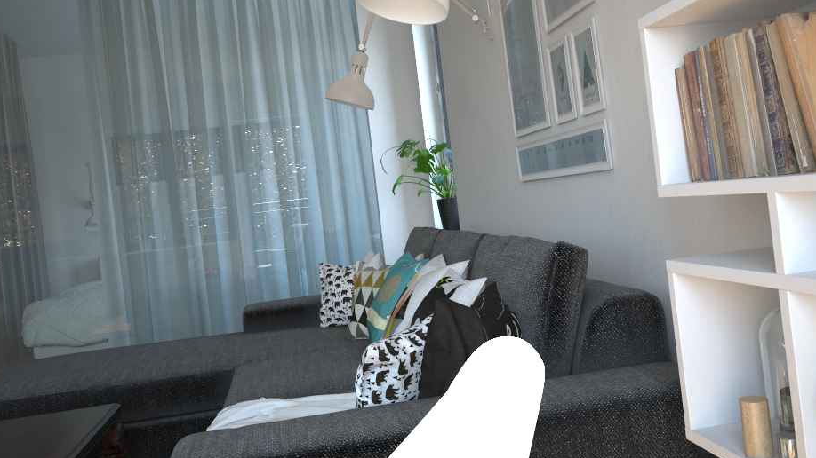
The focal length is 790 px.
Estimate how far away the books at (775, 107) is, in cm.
105.9
